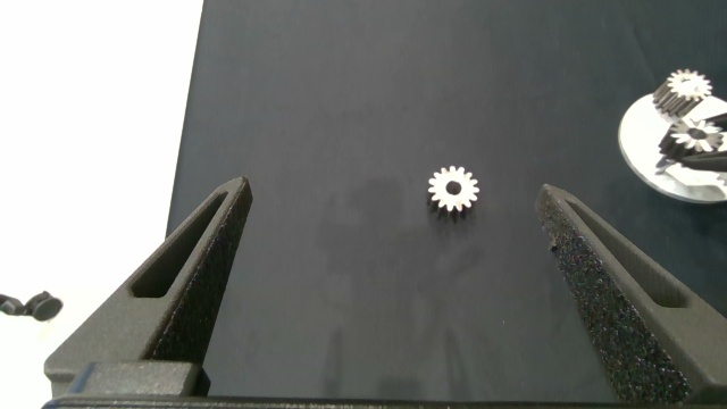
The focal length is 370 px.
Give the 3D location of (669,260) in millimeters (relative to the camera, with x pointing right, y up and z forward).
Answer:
(303, -56, 362)

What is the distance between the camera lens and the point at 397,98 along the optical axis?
465 millimetres

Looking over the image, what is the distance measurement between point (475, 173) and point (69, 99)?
55.4 centimetres

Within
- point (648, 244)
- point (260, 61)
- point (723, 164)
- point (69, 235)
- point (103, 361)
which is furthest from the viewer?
point (260, 61)

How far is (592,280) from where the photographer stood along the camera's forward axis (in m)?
0.094

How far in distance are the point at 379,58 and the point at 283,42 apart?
140mm

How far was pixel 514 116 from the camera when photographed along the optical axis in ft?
1.447

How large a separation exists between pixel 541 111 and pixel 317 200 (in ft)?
0.943

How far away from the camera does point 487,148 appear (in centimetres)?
42.6

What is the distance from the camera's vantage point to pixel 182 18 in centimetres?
55.2

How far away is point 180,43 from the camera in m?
0.531

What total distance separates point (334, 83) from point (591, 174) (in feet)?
1.063

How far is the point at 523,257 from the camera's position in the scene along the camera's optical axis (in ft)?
1.229

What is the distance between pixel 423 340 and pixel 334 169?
0.209 m

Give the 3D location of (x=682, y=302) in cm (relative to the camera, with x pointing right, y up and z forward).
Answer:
(7.0, -2.2, 8.0)

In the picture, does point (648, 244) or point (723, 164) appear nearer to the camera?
point (723, 164)

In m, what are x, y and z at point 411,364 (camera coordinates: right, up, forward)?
(0.045, -0.150, 0.345)

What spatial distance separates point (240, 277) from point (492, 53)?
1.367 feet

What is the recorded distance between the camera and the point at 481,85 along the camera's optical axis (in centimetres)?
46.2

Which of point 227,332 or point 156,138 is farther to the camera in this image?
point 156,138

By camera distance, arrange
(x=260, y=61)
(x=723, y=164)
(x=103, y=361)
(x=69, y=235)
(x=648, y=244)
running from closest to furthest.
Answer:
(x=103, y=361) < (x=723, y=164) < (x=648, y=244) < (x=69, y=235) < (x=260, y=61)

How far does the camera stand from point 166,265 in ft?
0.283
